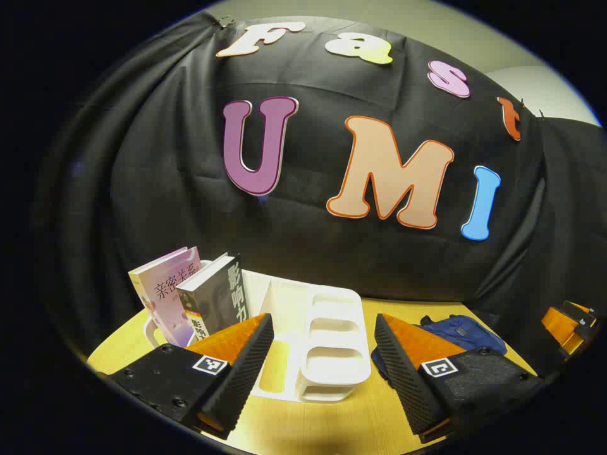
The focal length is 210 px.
Which one is deeper in the image, the pale pink-covered paperback seen at 167,293 or the spot at 359,375?
the pale pink-covered paperback seen at 167,293
Check which of the white plastic slotted bookshelf seen at 327,341 and the spot at 284,289 is farther from the camera.
the spot at 284,289
is the camera less than 38 centimetres away from the spot at 177,218
Write 1 for yes and 0 for no.
0
Guess how far the spot at 276,188 is from the lens. Measure in cm.
54.3 centimetres
